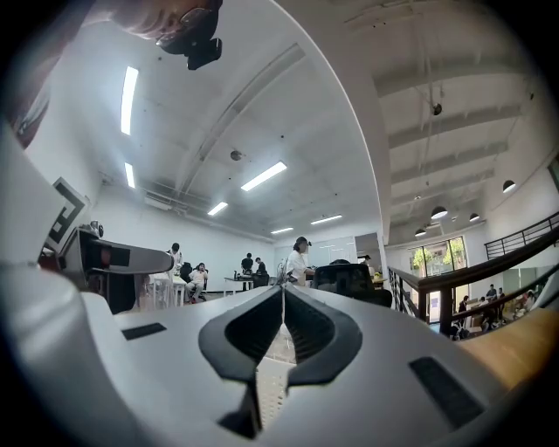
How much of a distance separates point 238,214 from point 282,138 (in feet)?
13.367

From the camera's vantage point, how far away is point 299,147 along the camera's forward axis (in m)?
2.752

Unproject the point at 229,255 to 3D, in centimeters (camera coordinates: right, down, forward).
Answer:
(-233.4, 144.3, 533.3)

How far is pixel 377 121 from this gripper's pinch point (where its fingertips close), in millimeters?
1302

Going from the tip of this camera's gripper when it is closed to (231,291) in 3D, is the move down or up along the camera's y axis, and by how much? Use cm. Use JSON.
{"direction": "down", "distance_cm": 275.9}

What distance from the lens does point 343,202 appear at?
5.061 meters

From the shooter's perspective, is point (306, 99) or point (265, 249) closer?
point (306, 99)

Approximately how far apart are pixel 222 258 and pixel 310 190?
437.2cm

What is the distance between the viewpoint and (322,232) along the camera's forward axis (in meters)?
5.760

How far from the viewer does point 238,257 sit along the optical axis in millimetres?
5618

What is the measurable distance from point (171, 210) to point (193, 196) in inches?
38.41

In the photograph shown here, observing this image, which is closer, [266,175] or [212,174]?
[266,175]

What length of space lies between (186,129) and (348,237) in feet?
19.520

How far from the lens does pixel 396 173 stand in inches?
127.71

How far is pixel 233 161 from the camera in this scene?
3060 mm

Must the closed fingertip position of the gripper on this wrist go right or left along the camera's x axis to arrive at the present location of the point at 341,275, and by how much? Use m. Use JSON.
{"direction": "right", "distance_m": 0.279}

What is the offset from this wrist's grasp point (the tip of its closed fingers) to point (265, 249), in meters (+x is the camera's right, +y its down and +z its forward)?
(-0.909, 1.364, 6.561)

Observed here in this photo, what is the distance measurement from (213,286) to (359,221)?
632.1 centimetres

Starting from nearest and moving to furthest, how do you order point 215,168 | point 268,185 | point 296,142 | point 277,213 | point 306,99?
1. point 306,99
2. point 296,142
3. point 215,168
4. point 268,185
5. point 277,213

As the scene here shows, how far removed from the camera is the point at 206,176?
349.9 centimetres

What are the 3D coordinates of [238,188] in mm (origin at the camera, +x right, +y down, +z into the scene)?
(-1478, -1108, 4153)

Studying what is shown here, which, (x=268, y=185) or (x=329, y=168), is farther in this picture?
(x=268, y=185)

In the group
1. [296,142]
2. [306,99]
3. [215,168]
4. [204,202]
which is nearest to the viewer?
[306,99]

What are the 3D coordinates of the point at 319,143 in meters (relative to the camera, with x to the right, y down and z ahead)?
(0.781, -1.727, 2.620)

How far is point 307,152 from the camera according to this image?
286.5 centimetres

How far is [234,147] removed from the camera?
6.552 feet

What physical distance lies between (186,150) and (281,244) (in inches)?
218.68
